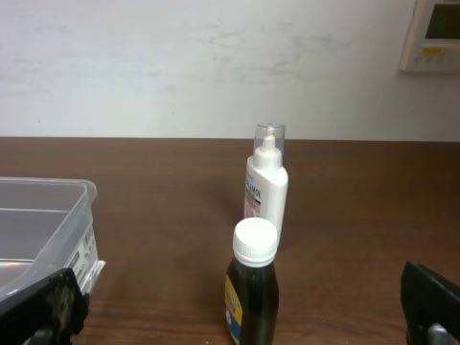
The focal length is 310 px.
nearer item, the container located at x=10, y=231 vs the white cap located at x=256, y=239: the white cap
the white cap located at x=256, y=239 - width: 1.2 inches
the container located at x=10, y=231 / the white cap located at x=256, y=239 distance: 11.4 inches
